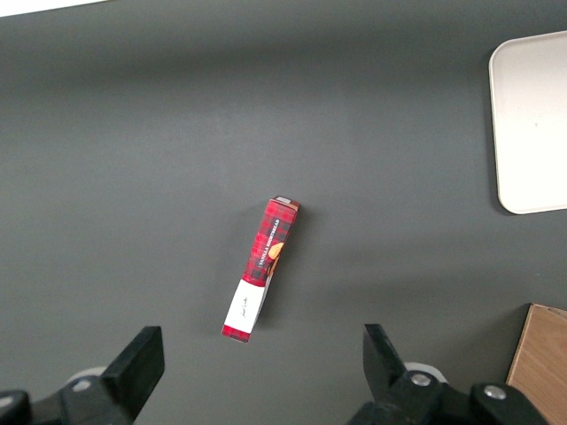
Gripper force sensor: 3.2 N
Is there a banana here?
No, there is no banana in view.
Please tell me the depth of the red snack box at <261, 268> as seen from the camera. I need it in centimetres. Number only.
48.8
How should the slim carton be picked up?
Grip gently across its narrow width.
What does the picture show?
A slim red plaid and white box lies on a grey surface between two black gripper fingers, with a pale tray and a wooden object at the right edge.
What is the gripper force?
The gripper force is 3.2 N.
